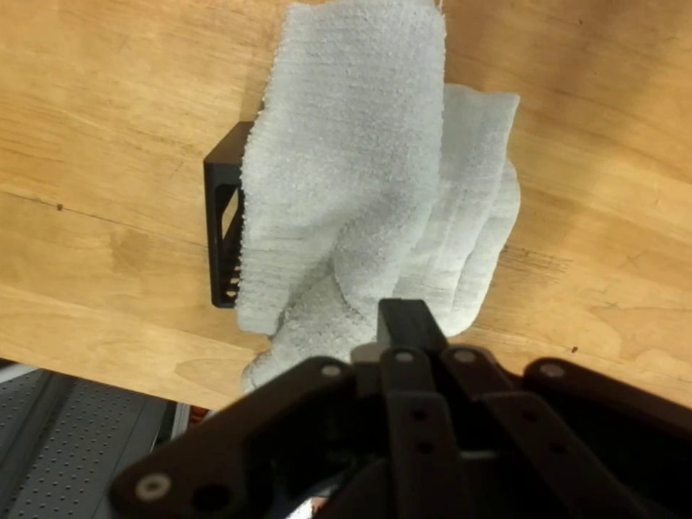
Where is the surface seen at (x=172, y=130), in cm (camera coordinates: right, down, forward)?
(-12.3, -9.2, 36.8)

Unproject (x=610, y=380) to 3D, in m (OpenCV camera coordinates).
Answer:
(0.059, 0.027, 0.122)

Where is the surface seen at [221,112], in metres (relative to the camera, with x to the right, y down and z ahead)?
(-0.087, -0.103, 0.365)

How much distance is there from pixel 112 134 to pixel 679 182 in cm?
41.1

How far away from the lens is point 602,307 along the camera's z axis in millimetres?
442

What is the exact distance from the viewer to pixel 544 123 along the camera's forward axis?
0.382 meters

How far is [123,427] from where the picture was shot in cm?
115.2

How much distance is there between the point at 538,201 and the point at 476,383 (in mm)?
316

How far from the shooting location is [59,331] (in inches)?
16.69

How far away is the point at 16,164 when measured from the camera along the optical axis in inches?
14.59

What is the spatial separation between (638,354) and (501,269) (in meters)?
0.146

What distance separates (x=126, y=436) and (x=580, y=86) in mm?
1121

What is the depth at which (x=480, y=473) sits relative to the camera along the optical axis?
0.092 meters

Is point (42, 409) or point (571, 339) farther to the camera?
point (42, 409)

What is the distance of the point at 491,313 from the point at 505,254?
5.1 cm

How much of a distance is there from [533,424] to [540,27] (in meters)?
0.331

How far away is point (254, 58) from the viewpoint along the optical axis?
13.90 inches

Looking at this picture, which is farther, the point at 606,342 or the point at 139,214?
the point at 606,342

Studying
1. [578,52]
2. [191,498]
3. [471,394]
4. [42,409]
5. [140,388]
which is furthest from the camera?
[42,409]

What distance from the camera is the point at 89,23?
1.112ft

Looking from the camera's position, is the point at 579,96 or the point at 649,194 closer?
the point at 579,96

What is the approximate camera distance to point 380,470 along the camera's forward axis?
0.297 ft

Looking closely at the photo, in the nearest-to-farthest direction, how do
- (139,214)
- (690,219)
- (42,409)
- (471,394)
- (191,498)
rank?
1. (191,498)
2. (471,394)
3. (139,214)
4. (690,219)
5. (42,409)
